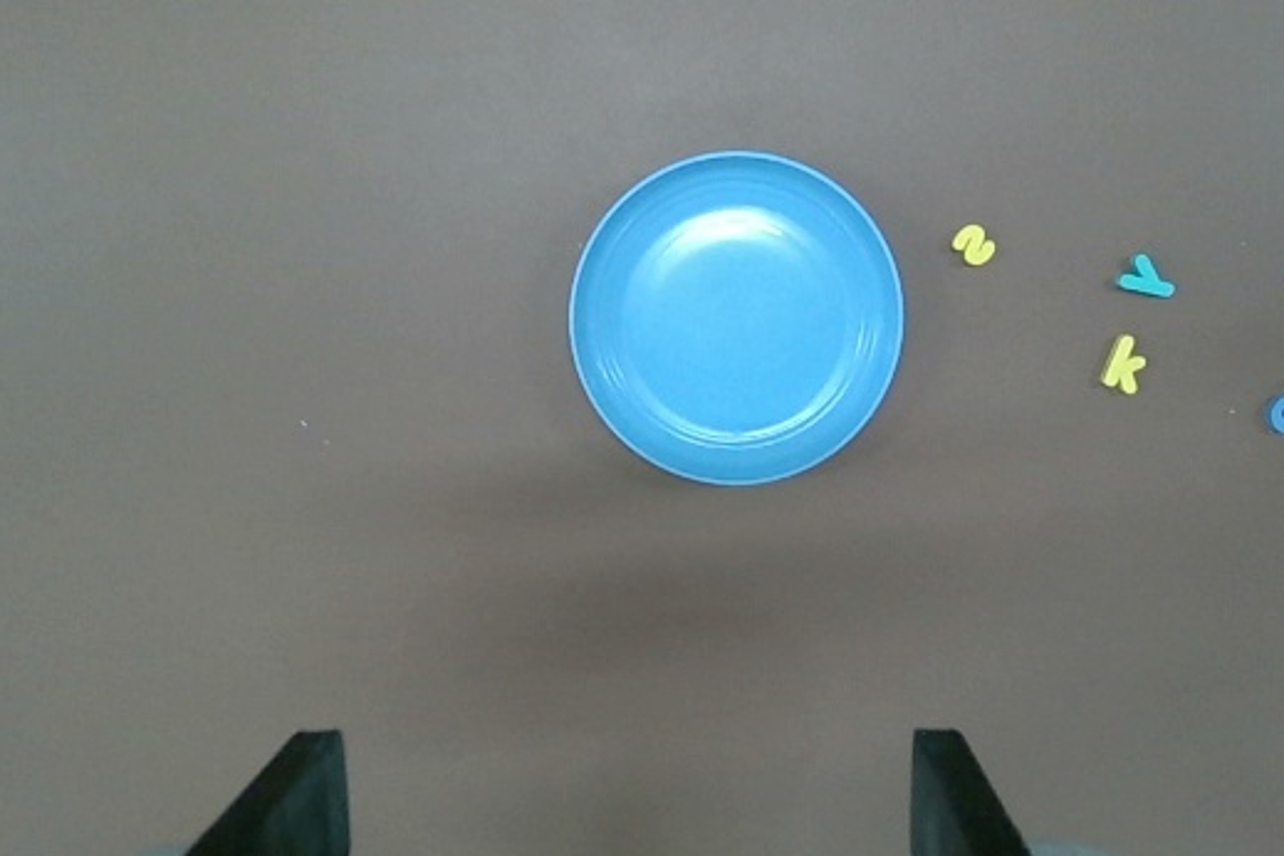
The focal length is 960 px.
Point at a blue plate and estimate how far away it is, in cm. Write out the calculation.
Pixel: (738, 305)
Endpoints: (619, 436), (853, 201)
Span in pixels = sqrt((853 - 619)**2 + (436 - 201)**2) = 332 px
Real span ~ 19.5 cm
Distance = focal length * real span / span in pixels = 960 * 19.5 / 332 = 56.4 cm
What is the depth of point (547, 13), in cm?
56.1
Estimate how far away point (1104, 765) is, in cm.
63.5
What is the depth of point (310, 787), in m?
0.137
